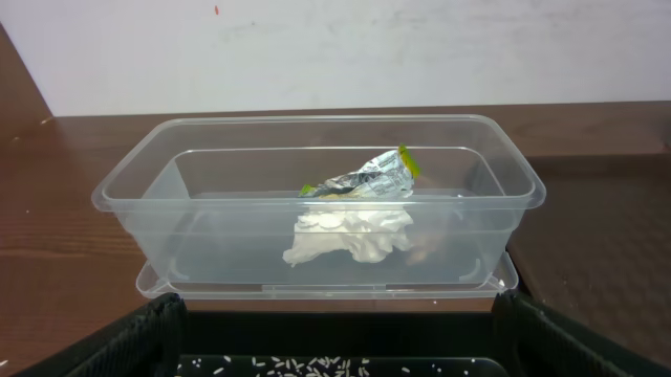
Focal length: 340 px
What's the distance to the surface at <310, 167> from the camera position?
~363 mm.
Between the surface at <171, 85> and the surface at <217, 107>, how far is it?
~84 mm.
From the camera, how far is the surface at <604, 65>?
~556 mm.
Measured from the camera, is the surface at <171, 85> farther than the surface at <584, 358>? Reply YES or NO.
YES.
